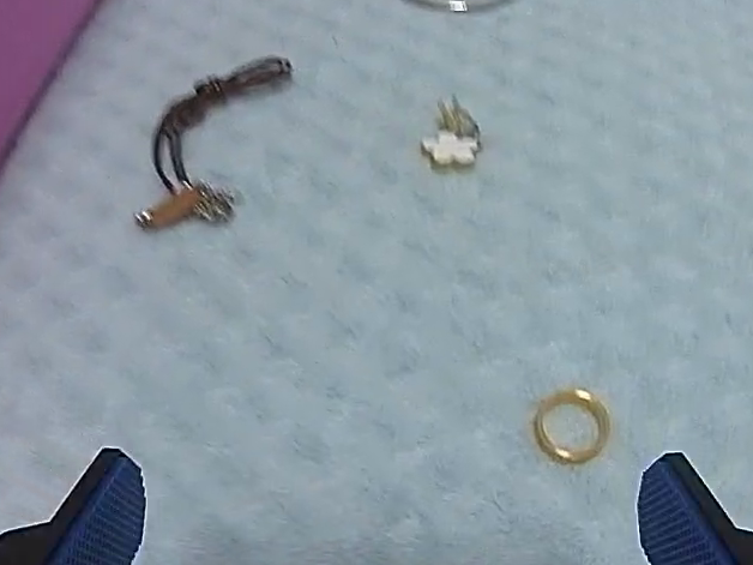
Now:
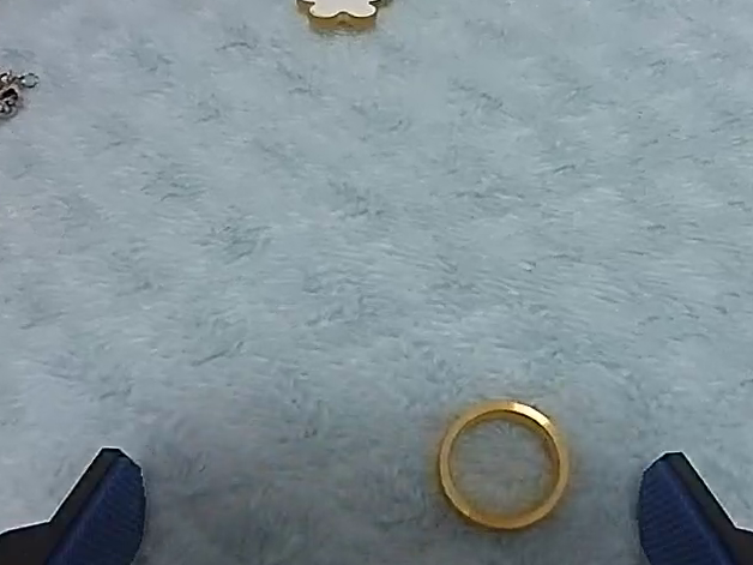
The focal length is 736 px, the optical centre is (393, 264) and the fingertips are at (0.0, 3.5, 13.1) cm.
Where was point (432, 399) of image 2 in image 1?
[528, 392]
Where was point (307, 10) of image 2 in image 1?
[429, 155]
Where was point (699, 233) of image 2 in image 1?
[682, 293]
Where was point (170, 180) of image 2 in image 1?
[352, 266]
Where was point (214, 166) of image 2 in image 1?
[379, 256]
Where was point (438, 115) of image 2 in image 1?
[519, 224]
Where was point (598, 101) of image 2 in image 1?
[618, 211]
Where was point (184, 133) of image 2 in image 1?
[355, 235]
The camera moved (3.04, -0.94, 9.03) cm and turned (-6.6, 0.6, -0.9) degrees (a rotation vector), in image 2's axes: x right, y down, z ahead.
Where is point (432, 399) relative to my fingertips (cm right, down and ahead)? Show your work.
Match in image 1: (528, 392)
Lens distortion: small
With the camera's turn undone = (528, 392) rotated by (6.6, -0.6, 0.9) degrees = (517, 308)
Disparity in y = 308 - 399 = -91 px
Pixels from centre = 308 - 264 = 44 px
Depth = (focal length · move down - pixels from centre · move ahead) / disparity = (736 · (-0.94) - 44 · 9.03) / (-91) = (-691.84 - 397.32) / (-91) = -1089.16 / (-91) = 12.0 cm
Right of the camera = (x - centre x) · depth / focal length = (432 - 393) · 12.0 / 736 = 0.6 cm
Down from the camera = (y - centre y) · depth / focal length = (399 - 264) · 12.0 / 736 = 2.2 cm
Offset = (right, down, depth) - fingertips = (0.6, 2.2, 12.0) - (0.0, 3.5, 13.1) = (0.6, -1.3, -1.1) cm
Between the fingers? maybe
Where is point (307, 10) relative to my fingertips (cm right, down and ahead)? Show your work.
Match in image 1: (429, 155)
Lens distortion: small
With the camera's turn undone = (429, 155) rotated by (6.6, -0.6, 0.9) degrees = (424, 67)
Disparity in x = 424 - 307 = 117 px
Pixels from centre = 424 - 393 = 31 px
Depth = (focal length · move right - pixels from centre · move ahead) / disparity = (736 · 3.04 - 31 · 9.03) / 117 = (2237.44 - 279.93) / 117 = 1957.51 / 117 = 16.7 cm
Right of the camera ≈ -2.1 cm
Down from the camera ≈ -6.1 cm
Offset = (right, down, depth) - fingertips = (-2.1, -6.1, 16.7) - (0.0, 3.5, 13.1) = (-2.1, -9.6, 3.6) cm
Between the fingers? no
